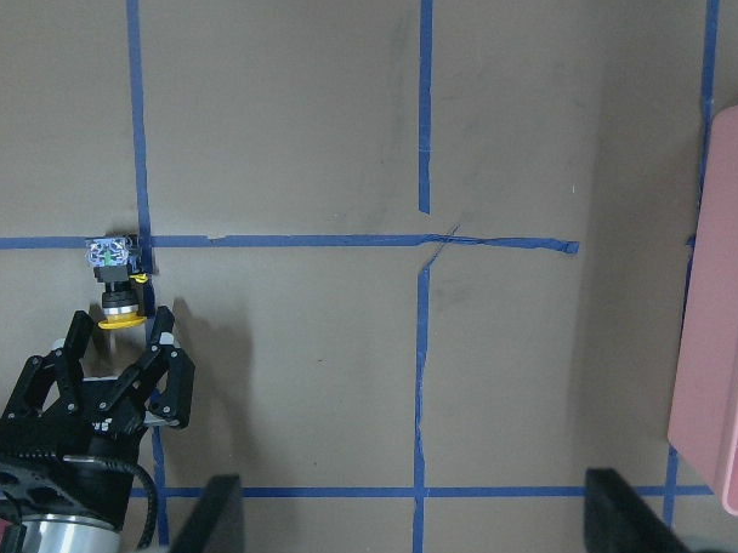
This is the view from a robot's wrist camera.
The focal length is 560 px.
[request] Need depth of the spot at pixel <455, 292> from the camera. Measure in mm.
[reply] 493 mm or so.
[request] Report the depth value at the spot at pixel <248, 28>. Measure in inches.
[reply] 18.1 in.
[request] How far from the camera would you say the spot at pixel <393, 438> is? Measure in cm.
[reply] The depth is 51.3 cm.
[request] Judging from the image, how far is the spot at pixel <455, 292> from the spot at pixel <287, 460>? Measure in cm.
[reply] Looks like 21.7 cm.
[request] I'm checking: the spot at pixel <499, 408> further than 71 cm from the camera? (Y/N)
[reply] N.
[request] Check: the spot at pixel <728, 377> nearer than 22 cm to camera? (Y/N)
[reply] N.
